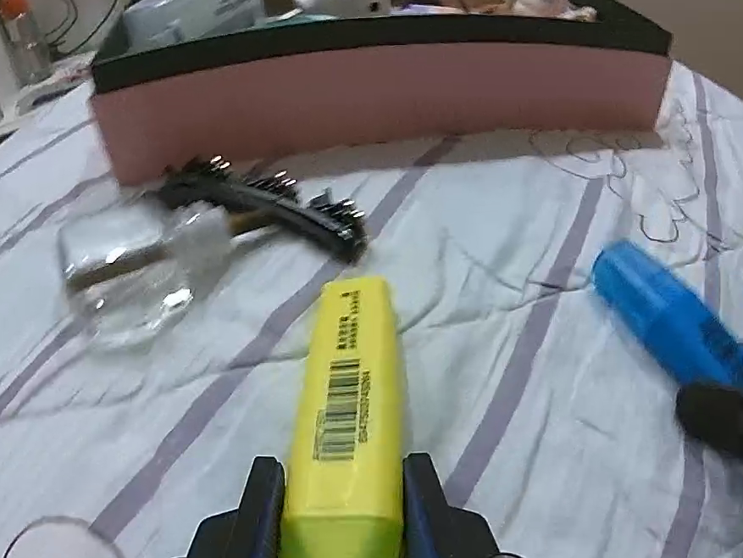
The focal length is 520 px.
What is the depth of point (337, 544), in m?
0.10
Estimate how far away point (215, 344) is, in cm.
15.1
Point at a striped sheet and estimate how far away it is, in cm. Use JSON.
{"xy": [8, 459], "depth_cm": 12.7}
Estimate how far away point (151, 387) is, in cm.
14.2
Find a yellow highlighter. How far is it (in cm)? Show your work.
Pixel: (343, 500)
Edge pixels: (288, 465), (400, 473)
Size in the image = sqrt((400 - 288)^2 + (473 - 465)^2) = 112 px
Physical size: about 2.4 cm
Distance = focal length * physical size / size in the image = 520 * 2.4 / 112 = 11.1 cm
